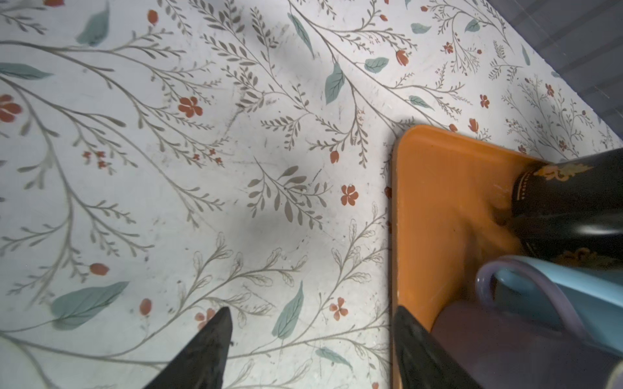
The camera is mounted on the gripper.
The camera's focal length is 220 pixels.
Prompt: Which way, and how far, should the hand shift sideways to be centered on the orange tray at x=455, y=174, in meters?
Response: right: 0.144 m

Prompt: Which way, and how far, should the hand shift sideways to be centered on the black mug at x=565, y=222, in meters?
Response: right: 0.215 m

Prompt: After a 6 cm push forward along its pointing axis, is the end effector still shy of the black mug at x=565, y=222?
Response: yes

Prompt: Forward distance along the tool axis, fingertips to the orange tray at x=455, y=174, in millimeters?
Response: 138 mm

